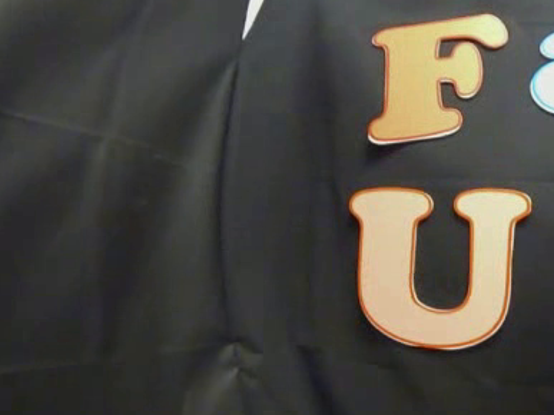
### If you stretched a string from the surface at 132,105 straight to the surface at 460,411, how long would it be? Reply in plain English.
As the crow flies, the surface at 132,105 to the surface at 460,411 is 814 millimetres.

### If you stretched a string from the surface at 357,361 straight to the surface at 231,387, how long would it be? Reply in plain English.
As the crow flies, the surface at 357,361 to the surface at 231,387 is 254 millimetres.

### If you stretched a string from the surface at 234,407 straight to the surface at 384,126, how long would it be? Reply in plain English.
As the crow flies, the surface at 234,407 to the surface at 384,126 is 659 millimetres.

